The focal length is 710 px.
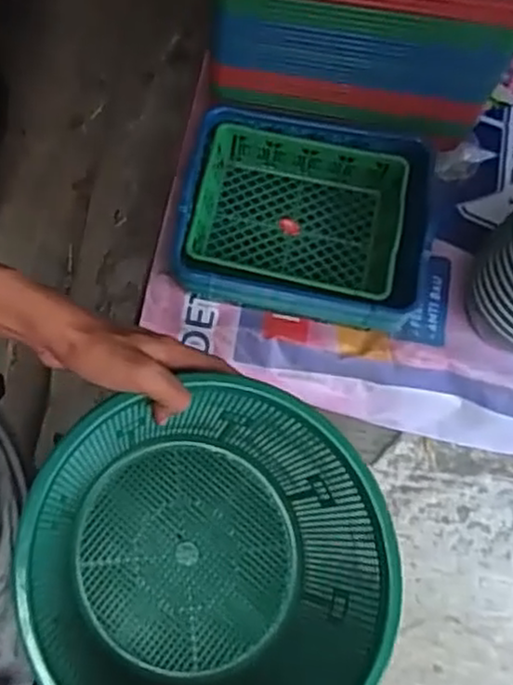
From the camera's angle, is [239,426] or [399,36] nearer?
[239,426]

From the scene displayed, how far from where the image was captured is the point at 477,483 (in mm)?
1450

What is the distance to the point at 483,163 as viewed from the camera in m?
1.151

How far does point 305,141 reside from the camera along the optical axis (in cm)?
101.6

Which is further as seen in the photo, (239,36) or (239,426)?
(239,36)

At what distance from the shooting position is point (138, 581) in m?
0.593

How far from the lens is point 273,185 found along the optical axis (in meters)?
1.064

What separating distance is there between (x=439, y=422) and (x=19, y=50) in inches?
47.98

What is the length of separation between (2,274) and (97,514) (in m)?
0.235

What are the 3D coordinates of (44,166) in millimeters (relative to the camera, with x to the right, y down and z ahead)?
(-484, -404, 1527)

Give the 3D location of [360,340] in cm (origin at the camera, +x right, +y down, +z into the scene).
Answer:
(14.4, -0.8, 107.3)

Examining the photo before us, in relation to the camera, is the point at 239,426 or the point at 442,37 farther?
the point at 442,37

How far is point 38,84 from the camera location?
5.100ft

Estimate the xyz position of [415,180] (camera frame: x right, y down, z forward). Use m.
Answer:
(0.210, -0.225, 0.995)

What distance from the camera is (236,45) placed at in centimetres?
90.8

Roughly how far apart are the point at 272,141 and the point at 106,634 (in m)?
0.705

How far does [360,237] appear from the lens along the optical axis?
41.56 inches

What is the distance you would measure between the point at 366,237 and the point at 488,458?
61.9 cm

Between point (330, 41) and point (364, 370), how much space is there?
46.1 cm

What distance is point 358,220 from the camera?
106.5 centimetres

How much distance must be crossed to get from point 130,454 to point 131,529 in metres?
0.062
